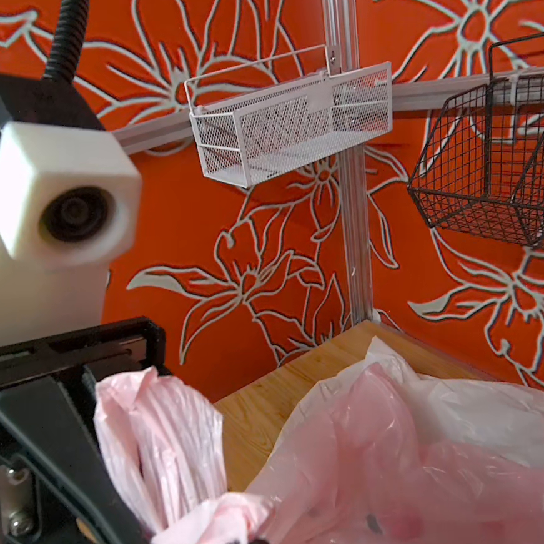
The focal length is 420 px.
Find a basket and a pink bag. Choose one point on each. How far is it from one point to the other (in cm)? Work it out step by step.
Basket: at (299, 112), depth ≈ 52.7 cm
Pink bag: at (432, 500), depth ≈ 47.2 cm
Offset across the image ≈ 45.6 cm
Depth offset = 52.7 − 47.2 = 5.5 cm
Total distance = √(offset across the image² + depth offset²) = √(45.6² + 5.5²) = 45.9 cm
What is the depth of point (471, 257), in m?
0.645
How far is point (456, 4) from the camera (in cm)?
52.1
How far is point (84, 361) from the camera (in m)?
0.153
